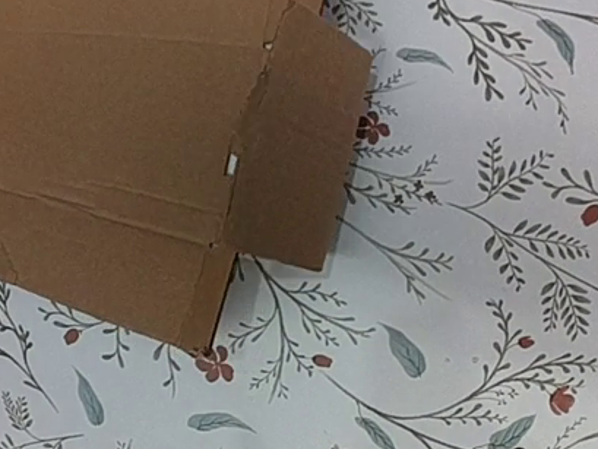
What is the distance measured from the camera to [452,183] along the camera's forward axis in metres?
0.199

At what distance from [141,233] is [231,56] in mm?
91

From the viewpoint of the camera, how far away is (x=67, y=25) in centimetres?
23.5

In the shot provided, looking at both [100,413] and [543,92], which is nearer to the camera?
[543,92]

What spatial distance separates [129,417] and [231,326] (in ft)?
0.238

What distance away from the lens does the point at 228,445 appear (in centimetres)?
21.1

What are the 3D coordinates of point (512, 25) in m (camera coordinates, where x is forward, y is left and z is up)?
(0.197, -0.096, 0.088)

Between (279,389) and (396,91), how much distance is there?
137mm

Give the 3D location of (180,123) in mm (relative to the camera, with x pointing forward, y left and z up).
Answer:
(220, 54, 46)

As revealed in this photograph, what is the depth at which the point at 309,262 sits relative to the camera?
0.592ft

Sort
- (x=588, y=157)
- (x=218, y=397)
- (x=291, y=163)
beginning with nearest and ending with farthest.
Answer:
(x=291, y=163), (x=588, y=157), (x=218, y=397)

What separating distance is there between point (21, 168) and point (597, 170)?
27.9 cm

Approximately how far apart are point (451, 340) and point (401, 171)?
0.238 feet

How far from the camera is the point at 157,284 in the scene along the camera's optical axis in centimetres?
21.6

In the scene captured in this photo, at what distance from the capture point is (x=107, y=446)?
22.2cm

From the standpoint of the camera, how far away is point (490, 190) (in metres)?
0.196

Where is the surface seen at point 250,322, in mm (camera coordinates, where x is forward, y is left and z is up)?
(212, 21, -42)

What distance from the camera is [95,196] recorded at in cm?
22.6

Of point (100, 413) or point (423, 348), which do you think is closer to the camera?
point (423, 348)

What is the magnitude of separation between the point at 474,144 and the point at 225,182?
0.107m

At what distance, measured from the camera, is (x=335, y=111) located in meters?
0.179

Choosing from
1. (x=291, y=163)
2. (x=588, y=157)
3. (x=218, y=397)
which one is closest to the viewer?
(x=291, y=163)

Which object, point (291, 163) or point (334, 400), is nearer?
point (291, 163)
